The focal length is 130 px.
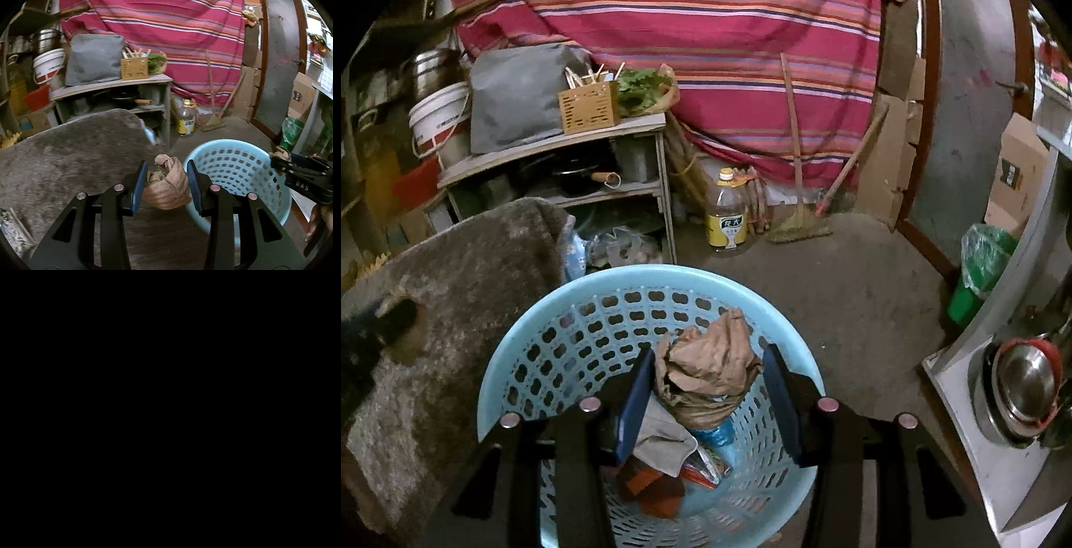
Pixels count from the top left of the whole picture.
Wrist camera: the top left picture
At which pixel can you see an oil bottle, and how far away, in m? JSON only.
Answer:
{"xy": [186, 118], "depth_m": 1.088}

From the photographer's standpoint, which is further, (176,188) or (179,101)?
(179,101)

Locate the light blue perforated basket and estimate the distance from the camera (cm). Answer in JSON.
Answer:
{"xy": [239, 166], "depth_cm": 31.1}

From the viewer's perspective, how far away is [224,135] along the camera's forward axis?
1207mm

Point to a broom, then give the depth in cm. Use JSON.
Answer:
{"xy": [212, 122], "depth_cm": 128.7}

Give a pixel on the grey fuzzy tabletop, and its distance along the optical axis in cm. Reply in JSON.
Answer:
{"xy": [62, 156], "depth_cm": 24.4}

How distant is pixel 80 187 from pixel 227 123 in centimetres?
150.5

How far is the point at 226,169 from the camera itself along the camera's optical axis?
0.33 meters

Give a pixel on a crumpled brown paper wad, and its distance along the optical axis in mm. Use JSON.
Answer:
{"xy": [168, 189], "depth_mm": 102}

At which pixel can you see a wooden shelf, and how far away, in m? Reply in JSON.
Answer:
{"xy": [112, 83], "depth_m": 0.644}

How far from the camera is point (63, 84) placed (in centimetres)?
71.2

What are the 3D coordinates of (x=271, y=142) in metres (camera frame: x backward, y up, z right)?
(-1.090, -0.116, 1.184)

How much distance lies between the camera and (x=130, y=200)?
6.7 cm

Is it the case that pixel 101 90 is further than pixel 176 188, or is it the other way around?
pixel 101 90

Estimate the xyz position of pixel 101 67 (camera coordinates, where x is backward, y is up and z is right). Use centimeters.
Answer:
(-63.3, 39.6, -39.7)

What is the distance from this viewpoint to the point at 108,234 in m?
0.04

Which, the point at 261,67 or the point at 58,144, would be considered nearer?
the point at 58,144

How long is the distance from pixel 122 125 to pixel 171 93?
84.5 cm

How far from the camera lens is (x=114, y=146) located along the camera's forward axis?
0.28m

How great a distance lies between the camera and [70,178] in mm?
195

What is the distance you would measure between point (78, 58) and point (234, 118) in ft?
5.68

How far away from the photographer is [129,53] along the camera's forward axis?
0.63 meters

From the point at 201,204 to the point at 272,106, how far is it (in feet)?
5.18
